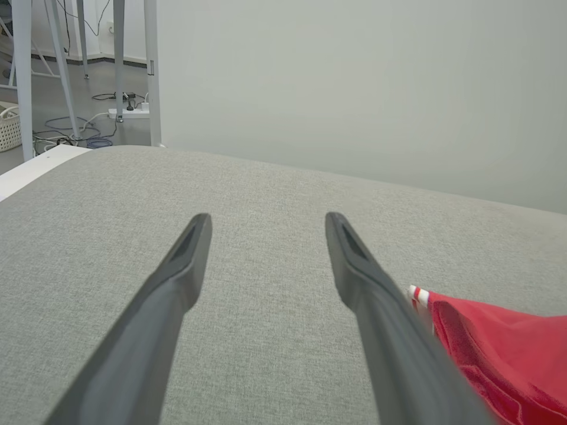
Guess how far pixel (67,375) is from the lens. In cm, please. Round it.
It's 18cm away.

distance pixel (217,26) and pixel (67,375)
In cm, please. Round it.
Around 66cm.

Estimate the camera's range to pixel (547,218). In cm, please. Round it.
Around 52cm.

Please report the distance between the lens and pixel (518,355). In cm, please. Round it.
Close to 22cm.

